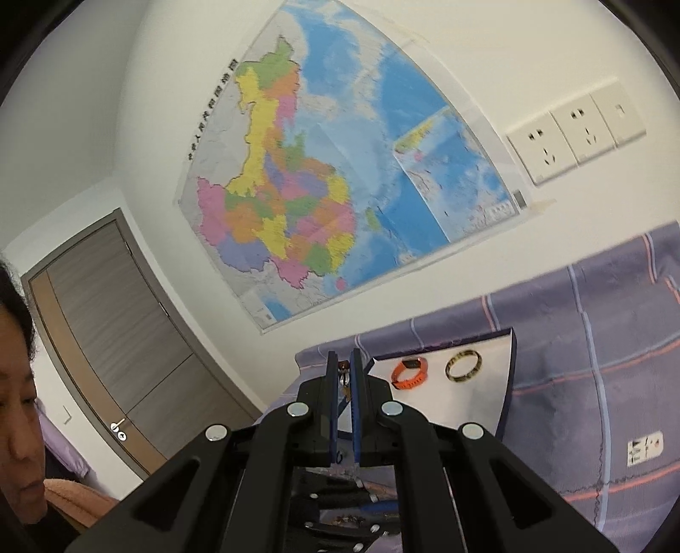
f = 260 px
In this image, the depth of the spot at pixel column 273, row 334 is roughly 93.8 centimeters.
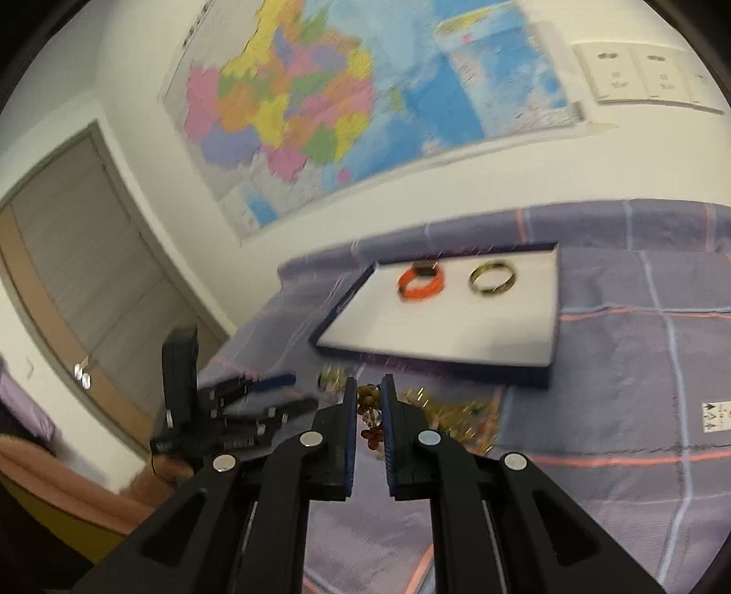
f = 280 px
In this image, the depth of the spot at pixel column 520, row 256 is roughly 30.9 centimeters.
